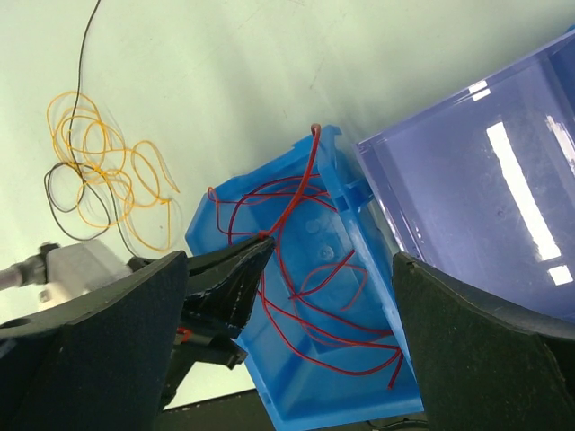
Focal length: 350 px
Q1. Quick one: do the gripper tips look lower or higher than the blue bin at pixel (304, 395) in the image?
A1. higher

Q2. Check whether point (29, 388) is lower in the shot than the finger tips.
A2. yes

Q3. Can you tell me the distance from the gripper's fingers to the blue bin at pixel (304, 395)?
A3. 248 millimetres

